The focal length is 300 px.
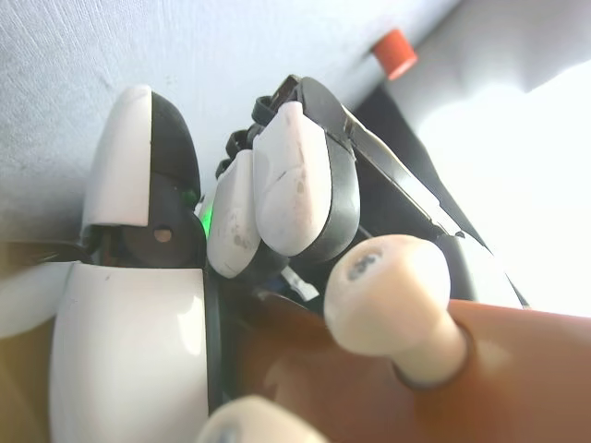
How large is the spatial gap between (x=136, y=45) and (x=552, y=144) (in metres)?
0.41

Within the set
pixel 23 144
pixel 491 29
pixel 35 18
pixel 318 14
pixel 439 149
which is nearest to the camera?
pixel 35 18

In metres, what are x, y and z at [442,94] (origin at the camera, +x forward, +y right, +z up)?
(0.391, 0.163, 0.182)

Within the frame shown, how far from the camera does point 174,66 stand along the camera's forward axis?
0.14m

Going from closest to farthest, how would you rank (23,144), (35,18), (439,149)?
(35,18)
(23,144)
(439,149)

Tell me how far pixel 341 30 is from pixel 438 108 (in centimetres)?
24.5

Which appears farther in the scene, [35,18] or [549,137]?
[549,137]

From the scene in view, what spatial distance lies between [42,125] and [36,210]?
8.3 centimetres

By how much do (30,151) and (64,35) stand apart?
0.209 ft

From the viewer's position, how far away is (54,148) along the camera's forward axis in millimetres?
138

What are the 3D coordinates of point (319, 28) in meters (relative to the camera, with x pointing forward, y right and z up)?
(0.193, 0.002, 0.132)

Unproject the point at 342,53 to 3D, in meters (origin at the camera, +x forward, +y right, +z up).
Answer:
(0.252, 0.022, 0.152)

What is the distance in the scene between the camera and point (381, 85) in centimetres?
44.9

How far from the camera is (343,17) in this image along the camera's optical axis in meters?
0.20

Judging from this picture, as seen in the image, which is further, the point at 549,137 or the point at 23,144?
the point at 549,137

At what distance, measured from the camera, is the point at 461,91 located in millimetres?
373

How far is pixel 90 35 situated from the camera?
10.0 centimetres

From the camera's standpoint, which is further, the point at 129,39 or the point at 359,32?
the point at 359,32

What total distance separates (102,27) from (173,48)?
33mm

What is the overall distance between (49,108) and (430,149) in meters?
0.45

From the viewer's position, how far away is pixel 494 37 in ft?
1.03

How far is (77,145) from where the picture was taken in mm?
147

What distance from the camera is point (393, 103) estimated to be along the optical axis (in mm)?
455
